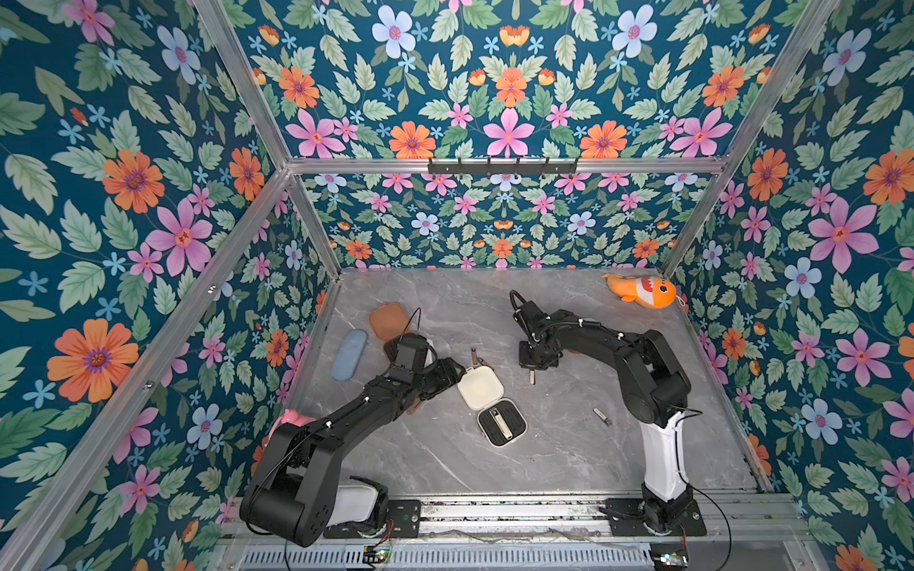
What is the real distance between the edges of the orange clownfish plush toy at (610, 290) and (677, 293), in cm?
19.1
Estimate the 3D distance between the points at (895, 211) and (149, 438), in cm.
131.0
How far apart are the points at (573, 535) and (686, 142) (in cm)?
99.4
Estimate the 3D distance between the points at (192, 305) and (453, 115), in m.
0.690
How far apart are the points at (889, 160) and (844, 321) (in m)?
0.287
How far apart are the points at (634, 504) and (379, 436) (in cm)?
60.9
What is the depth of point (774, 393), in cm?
83.5
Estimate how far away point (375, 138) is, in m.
0.903
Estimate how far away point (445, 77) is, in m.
0.793
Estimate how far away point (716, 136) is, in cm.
89.9
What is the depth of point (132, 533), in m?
0.561
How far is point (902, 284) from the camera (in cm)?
57.1
